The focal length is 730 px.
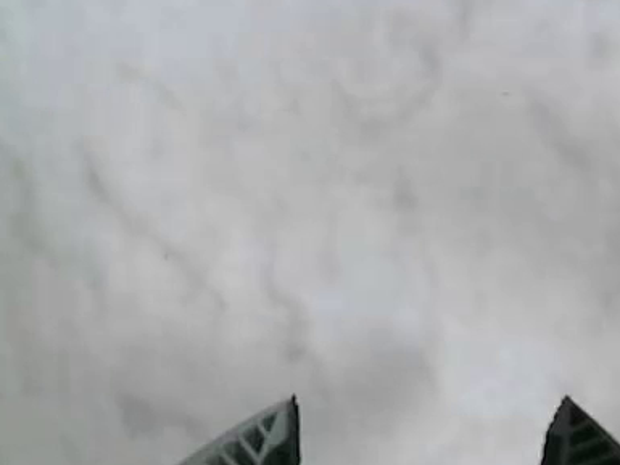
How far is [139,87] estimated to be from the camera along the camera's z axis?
0.504ft

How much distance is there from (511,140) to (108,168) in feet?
0.267

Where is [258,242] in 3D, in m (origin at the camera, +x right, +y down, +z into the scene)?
(-0.010, 0.002, 0.148)

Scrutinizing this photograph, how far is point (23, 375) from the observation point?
158 mm

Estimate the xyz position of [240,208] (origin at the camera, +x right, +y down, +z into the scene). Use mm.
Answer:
(-14, -5, 149)

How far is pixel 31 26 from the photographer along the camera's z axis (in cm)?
15.8

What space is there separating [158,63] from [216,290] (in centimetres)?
4.8

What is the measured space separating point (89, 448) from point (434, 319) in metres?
0.078

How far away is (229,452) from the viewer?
11.2 cm

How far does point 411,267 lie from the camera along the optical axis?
0.143 metres

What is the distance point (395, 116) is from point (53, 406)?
9.4cm

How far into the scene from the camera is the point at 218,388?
0.149 meters

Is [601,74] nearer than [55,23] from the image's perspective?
Yes

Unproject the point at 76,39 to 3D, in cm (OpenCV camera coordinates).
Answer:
(-4.8, -4.0, 15.6)

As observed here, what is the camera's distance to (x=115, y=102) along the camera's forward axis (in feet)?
0.507

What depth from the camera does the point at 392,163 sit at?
144 millimetres

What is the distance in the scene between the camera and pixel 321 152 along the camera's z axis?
0.480 ft

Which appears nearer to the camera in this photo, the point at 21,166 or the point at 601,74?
the point at 601,74

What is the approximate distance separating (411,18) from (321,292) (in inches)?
2.19
